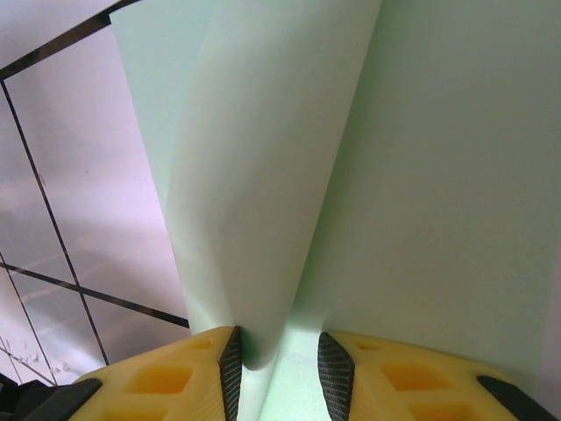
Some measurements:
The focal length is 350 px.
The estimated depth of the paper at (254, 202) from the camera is 8.6 cm.
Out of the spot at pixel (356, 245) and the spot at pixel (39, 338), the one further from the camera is the spot at pixel (39, 338).
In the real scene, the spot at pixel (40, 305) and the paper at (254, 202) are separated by 20.1 cm, point to point.
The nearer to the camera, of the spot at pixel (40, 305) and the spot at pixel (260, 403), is the spot at pixel (260, 403).
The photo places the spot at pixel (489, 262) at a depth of 6.2 cm.
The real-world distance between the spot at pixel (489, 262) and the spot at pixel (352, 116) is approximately 3.7 cm.
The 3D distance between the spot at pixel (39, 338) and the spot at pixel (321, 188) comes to 25.9 cm.
